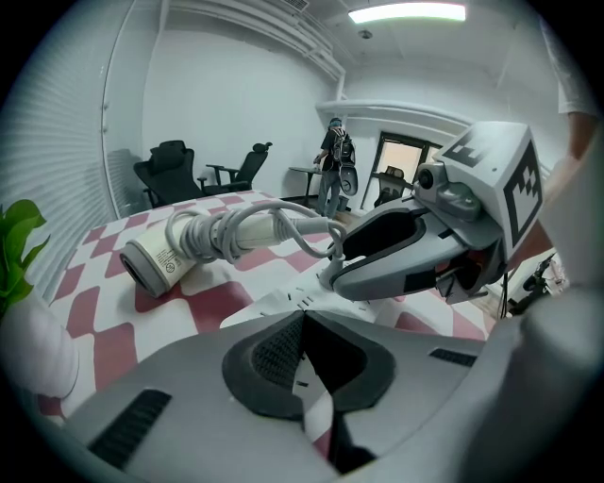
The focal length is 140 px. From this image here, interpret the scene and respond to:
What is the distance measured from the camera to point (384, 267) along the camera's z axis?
88mm

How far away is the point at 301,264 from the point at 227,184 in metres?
1.278

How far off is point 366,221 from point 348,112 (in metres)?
3.313

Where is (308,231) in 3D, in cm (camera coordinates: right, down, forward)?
(0.6, -0.8, 11.6)

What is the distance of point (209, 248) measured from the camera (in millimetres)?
124

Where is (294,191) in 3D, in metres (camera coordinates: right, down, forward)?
(-0.140, -1.132, 3.098)

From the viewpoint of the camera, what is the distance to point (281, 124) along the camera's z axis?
2.038m

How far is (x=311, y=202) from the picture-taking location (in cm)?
331.7

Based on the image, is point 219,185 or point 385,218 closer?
point 385,218

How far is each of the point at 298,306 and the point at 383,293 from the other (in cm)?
7.3

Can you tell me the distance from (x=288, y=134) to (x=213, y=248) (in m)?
2.873

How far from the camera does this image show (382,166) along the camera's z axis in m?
2.506

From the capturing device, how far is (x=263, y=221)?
0.363ft

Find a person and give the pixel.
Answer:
[335,170]

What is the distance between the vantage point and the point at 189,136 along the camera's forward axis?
1255mm

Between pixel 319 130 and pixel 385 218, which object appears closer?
pixel 385 218

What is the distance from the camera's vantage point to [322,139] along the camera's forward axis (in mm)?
2812

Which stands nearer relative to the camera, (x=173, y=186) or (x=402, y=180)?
(x=173, y=186)
